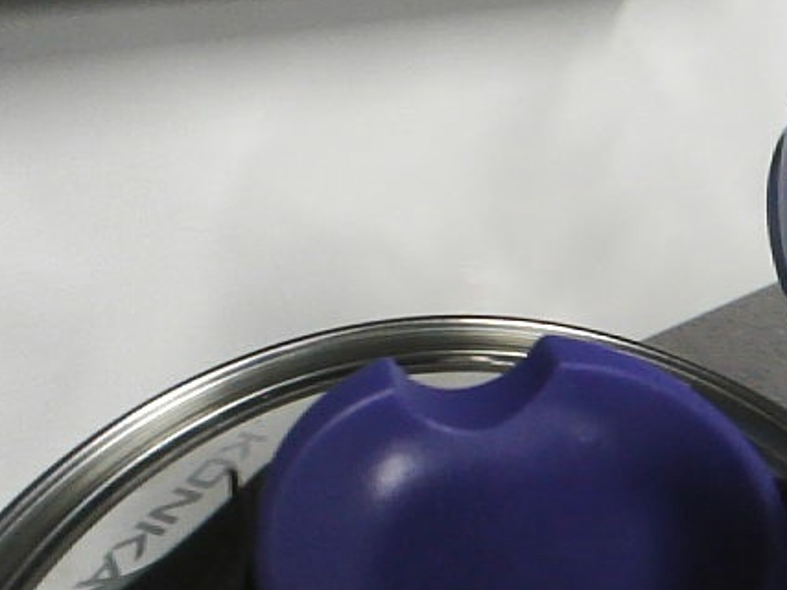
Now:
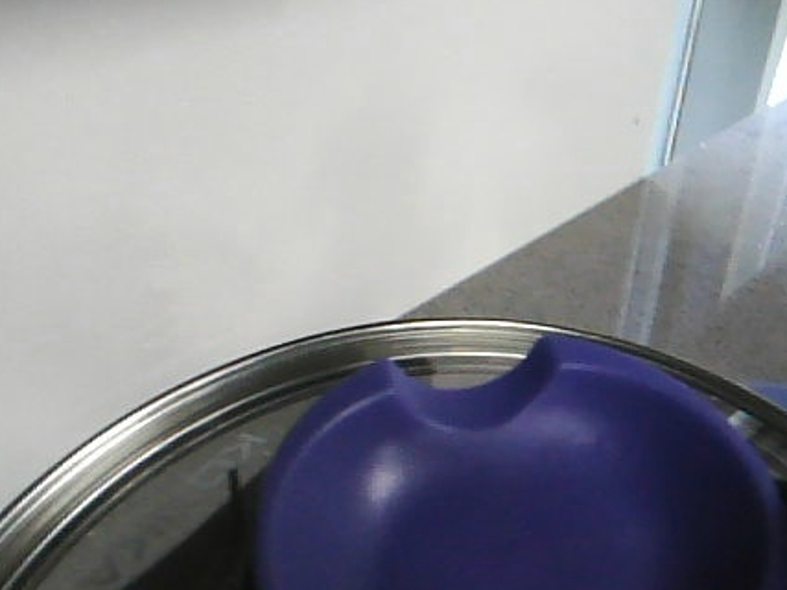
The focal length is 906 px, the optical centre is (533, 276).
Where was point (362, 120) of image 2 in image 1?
[645, 157]
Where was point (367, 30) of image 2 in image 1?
[663, 78]
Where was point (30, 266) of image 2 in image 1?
[383, 254]
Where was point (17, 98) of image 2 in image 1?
[400, 119]
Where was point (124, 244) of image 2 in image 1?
[450, 244]
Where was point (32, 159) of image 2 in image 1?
[400, 168]
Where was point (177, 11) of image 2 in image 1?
[522, 56]
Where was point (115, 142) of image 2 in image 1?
[459, 160]
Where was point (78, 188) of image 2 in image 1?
[427, 195]
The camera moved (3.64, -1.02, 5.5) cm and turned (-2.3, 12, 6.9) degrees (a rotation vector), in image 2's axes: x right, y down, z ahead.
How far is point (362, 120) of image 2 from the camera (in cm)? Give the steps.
Match in image 1: (645, 157)
Lens distortion: small
With the camera's turn undone = (645, 157) rotated by (2.3, -12, -6.9) degrees = (438, 119)
Shift in x = 438 - 362 = 76 px
Pixels from centre = 438 - 533 = -95 px
Depth = (focal length * move right - pixels from centre * move ahead) / shift = (906 * 3.64 - (-95) * 5.5) / 76 = (3297.84 - (-522.5)) / 76 = 3820.34 / 76 = 50.3 cm
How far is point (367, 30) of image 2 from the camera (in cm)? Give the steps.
Match in image 1: (663, 78)
Lens distortion: small
With the camera's turn undone = (663, 78) rotated by (2.3, -12, -6.9) degrees = (446, 38)
Shift in x = 446 - 367 = 79 px
Pixels from centre = 446 - 533 = -87 px
Depth = (focal length * move right - pixels from centre * move ahead) / shift = (906 * 3.64 - (-87) * 5.5) / 79 = (3297.84 - (-478.5)) / 79 = 3776.34 / 79 = 47.8 cm
